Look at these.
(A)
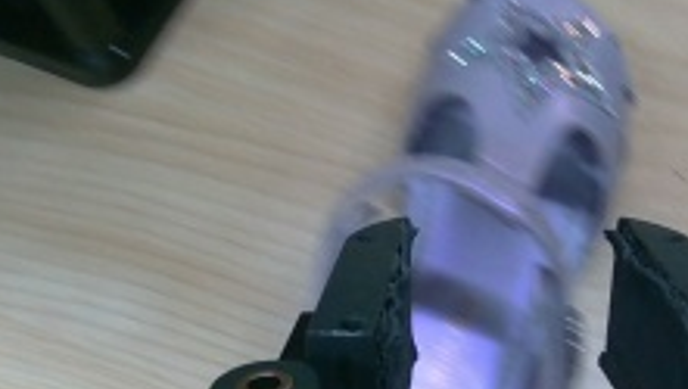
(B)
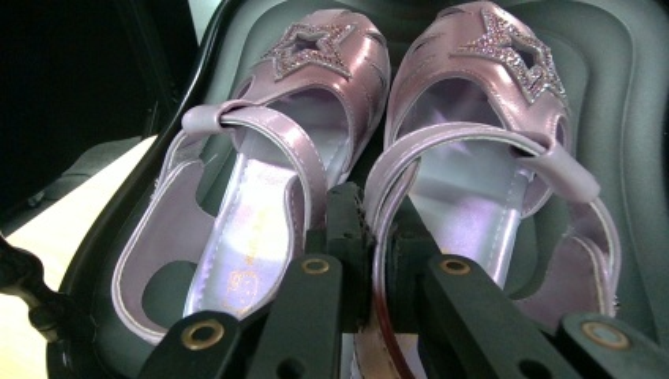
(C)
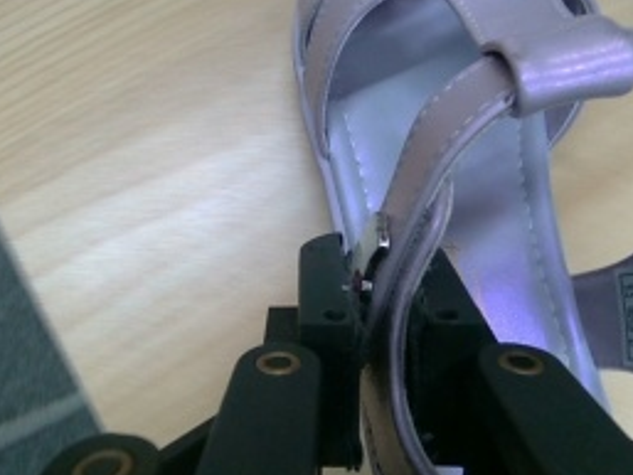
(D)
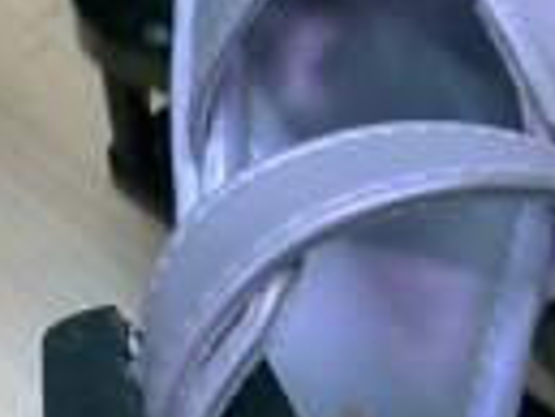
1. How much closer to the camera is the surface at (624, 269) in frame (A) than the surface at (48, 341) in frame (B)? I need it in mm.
54
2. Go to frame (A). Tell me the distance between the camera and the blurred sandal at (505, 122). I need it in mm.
177
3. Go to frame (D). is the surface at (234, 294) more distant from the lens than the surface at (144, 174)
no
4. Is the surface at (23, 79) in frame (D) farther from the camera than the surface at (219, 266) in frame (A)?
yes
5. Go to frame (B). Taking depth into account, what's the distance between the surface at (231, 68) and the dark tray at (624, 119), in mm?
215
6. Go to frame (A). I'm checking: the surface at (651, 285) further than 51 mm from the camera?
yes
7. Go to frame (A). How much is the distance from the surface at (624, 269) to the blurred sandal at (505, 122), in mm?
89
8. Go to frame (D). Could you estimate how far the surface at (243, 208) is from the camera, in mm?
97
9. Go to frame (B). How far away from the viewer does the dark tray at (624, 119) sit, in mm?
152
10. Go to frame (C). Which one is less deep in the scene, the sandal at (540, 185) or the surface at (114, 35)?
sandal at (540, 185)
